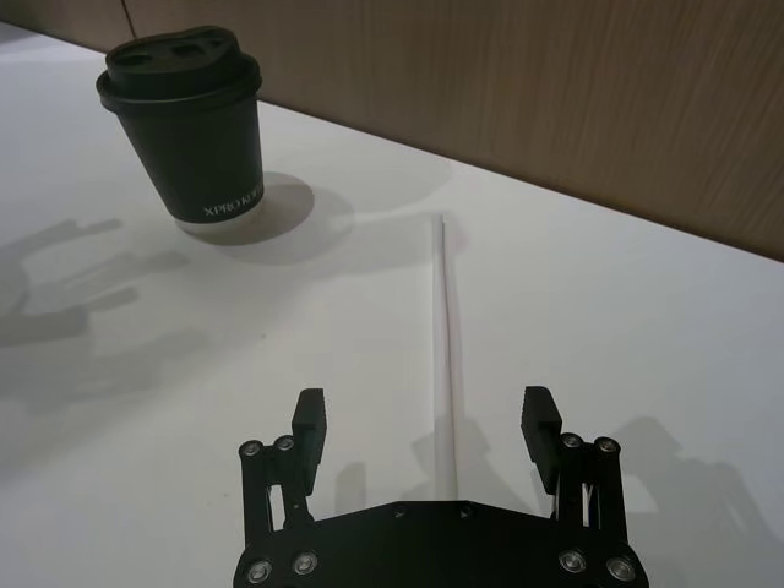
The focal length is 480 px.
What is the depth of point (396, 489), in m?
0.198
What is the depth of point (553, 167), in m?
0.357
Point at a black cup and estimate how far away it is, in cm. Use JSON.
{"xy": [178, 88], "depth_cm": 24.7}
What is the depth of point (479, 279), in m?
0.291
